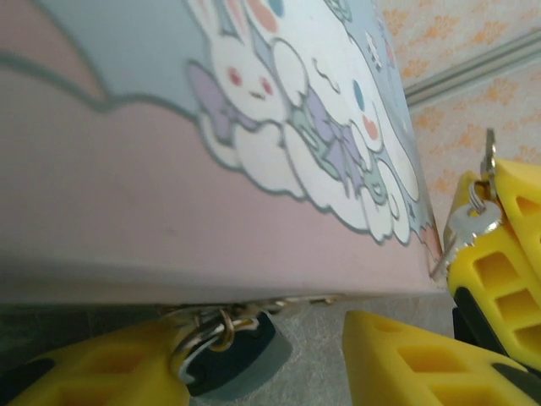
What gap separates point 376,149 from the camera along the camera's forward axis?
8.4 centimetres

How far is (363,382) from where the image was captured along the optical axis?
78 millimetres

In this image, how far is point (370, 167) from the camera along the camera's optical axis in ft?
0.25

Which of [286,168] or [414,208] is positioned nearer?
[286,168]

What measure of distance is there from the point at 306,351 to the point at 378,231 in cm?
11.4

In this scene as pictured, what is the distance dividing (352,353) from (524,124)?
67.0 centimetres

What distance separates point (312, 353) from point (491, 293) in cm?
9.2

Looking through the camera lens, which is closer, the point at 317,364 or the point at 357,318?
the point at 357,318

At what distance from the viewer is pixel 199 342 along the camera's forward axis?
72 mm

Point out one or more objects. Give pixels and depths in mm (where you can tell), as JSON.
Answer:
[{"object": "small metal ring", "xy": [202, 334]}, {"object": "padlock", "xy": [242, 364]}, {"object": "key", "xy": [472, 222], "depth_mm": 101}]

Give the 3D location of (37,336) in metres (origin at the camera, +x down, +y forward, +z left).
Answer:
(0.031, 0.078, 0.054)

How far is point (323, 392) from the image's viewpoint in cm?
16.6

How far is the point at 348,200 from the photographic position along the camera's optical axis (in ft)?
0.21

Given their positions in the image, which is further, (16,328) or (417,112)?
(417,112)

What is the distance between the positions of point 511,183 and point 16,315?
0.440 ft

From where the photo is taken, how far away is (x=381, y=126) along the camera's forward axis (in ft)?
0.31

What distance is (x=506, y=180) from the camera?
96 mm

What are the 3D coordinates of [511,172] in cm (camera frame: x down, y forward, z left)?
(-0.9, 9.7, -7.2)
